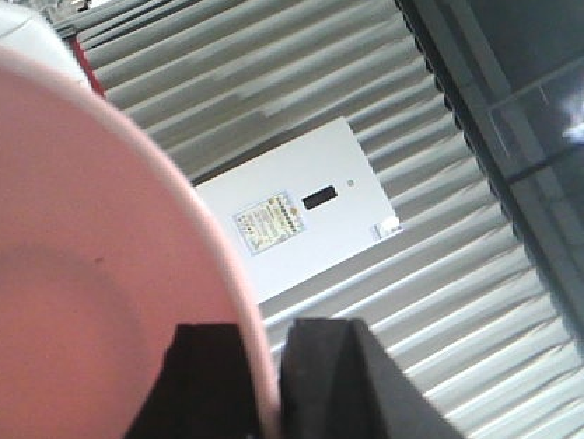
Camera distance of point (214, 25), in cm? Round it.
Along the camera's viewing axis, point (214, 25) is 382 centimeters out.
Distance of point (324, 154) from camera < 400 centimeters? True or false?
true
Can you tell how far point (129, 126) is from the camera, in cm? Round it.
The z-distance from the camera to point (129, 126) is 11 centimeters.
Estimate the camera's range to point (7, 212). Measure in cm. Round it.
Measured from the camera, point (7, 212) is 15 centimeters away.
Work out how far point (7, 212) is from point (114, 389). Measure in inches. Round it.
The distance of point (7, 212) from point (114, 389) is about 2 inches.
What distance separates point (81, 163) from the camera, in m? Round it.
The distance between the lens and point (81, 163) is 0.14 meters.
